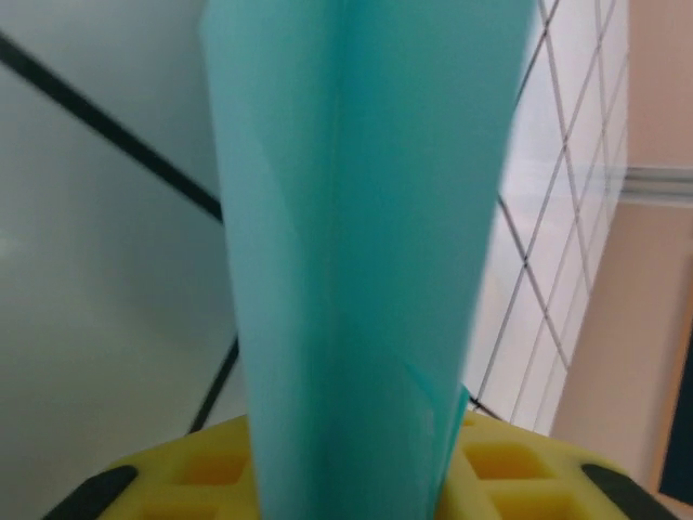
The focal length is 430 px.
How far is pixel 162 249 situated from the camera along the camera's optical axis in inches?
3.50

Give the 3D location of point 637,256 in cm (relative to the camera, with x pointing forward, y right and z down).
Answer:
(60.8, 41.8, -1.2)

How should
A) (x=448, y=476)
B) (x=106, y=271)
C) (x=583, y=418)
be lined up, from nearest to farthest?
(x=448, y=476) → (x=106, y=271) → (x=583, y=418)

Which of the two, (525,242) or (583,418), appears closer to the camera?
(525,242)

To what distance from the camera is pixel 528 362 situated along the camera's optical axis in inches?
13.77

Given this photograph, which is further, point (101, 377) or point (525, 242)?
point (525, 242)

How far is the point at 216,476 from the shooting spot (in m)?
0.071

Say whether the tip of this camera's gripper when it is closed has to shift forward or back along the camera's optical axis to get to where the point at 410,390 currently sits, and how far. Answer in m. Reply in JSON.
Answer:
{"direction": "back", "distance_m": 0.035}

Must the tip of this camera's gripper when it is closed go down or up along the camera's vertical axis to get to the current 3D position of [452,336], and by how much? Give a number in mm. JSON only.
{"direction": "up", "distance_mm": 25}

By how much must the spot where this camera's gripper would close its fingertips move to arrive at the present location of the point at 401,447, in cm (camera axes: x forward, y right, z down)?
(-3.6, 0.5, -1.0)

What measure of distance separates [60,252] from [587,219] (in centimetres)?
46.8

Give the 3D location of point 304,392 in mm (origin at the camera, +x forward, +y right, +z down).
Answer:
(61, -6, 18)

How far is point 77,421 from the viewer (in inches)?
3.22

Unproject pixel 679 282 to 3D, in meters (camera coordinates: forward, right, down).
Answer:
(0.572, 0.450, 0.024)

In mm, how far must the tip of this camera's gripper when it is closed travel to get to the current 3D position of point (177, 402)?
42

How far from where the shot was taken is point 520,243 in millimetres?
274

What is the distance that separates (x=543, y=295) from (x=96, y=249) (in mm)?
340

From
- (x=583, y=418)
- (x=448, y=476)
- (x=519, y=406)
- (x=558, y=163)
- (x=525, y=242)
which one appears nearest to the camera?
(x=448, y=476)

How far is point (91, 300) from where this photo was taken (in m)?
0.080

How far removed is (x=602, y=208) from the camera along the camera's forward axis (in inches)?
19.29

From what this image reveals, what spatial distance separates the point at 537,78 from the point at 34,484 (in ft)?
0.912

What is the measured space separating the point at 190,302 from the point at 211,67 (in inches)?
1.97

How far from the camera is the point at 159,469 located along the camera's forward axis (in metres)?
0.063

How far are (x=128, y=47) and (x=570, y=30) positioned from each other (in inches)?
11.61

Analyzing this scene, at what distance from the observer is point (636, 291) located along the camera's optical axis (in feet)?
1.927

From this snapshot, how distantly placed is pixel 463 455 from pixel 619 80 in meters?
0.501

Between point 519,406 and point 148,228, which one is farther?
point 519,406
